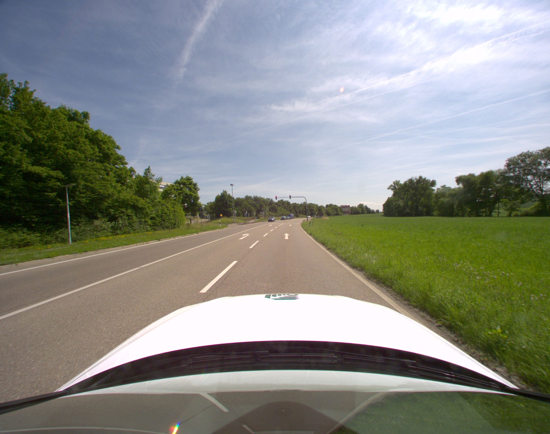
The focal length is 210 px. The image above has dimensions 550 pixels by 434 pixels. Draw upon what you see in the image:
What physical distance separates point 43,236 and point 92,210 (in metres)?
3.90

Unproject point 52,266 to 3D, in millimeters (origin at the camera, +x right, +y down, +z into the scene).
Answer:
(-7795, 1714, 7080)

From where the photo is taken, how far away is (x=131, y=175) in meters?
24.7

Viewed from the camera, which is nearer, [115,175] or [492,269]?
[492,269]

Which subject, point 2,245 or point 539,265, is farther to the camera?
point 2,245

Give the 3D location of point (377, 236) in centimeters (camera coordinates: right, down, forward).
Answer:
(605, 128, 1264)

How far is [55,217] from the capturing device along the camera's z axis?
15955 mm

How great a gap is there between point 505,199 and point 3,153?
106448 millimetres

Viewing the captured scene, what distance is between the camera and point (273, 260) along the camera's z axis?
7210 mm

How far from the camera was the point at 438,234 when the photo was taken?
39.0ft

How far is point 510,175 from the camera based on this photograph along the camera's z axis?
64636mm

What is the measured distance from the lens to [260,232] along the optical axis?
794 inches

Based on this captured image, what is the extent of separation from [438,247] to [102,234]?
24614 mm

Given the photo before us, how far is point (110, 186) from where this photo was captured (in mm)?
19889

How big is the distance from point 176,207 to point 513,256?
33136 mm

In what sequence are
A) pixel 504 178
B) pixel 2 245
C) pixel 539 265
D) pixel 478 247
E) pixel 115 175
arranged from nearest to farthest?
pixel 539 265
pixel 478 247
pixel 2 245
pixel 115 175
pixel 504 178

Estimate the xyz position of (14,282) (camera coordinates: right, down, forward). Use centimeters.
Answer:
(-670, 167, 521)

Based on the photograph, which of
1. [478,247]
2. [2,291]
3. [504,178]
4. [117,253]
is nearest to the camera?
[2,291]

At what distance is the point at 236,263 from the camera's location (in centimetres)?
689

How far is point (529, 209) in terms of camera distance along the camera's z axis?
6174 cm

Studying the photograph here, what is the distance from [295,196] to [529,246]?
4213 cm

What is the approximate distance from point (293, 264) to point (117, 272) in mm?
5107

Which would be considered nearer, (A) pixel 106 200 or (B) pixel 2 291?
(B) pixel 2 291
